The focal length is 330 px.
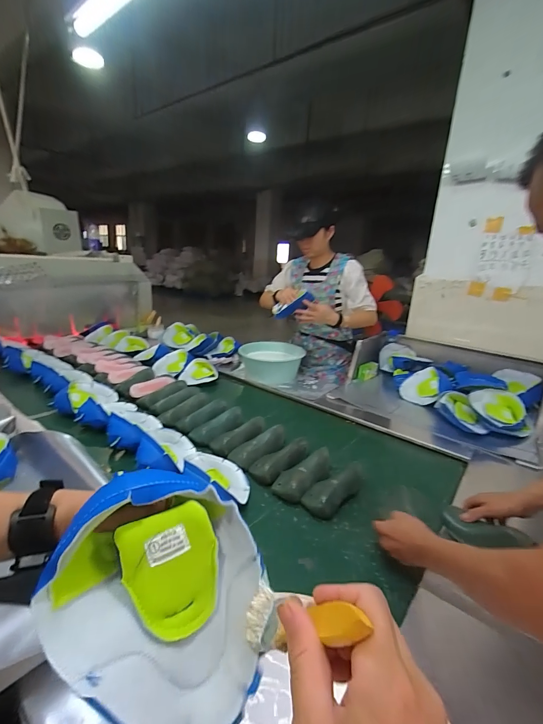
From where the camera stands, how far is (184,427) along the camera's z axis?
1.07 meters

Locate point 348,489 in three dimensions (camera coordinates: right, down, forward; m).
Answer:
(0.192, 0.319, 0.820)

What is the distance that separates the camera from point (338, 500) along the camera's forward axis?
0.79 m

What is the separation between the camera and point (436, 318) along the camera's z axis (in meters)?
1.69

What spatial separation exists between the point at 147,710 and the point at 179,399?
1047 mm

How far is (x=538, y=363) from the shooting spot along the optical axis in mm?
1396

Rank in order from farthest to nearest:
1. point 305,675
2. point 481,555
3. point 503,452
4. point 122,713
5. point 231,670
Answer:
point 503,452 > point 481,555 > point 231,670 > point 122,713 > point 305,675

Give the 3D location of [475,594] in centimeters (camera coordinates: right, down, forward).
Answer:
(23.9, 27.3, 38.6)

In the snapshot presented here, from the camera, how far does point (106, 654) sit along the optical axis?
23.6cm

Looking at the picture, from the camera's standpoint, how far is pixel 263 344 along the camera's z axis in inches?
67.92

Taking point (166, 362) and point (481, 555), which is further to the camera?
point (166, 362)

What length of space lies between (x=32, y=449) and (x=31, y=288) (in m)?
1.25

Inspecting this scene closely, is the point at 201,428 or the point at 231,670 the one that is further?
the point at 201,428

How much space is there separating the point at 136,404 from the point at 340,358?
3.203ft

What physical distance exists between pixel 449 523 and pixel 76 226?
2.82 metres

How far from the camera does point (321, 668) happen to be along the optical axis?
0.18 metres

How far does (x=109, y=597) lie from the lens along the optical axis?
265 mm

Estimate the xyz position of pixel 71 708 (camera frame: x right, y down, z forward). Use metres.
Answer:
(-0.235, 0.407, 0.386)

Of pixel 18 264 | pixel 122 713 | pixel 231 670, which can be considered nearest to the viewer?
pixel 122 713

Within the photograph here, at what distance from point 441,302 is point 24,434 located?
174.2 cm

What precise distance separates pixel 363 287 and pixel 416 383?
19.52 inches

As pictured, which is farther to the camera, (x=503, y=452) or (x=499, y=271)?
(x=499, y=271)

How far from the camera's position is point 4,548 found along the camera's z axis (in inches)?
11.96
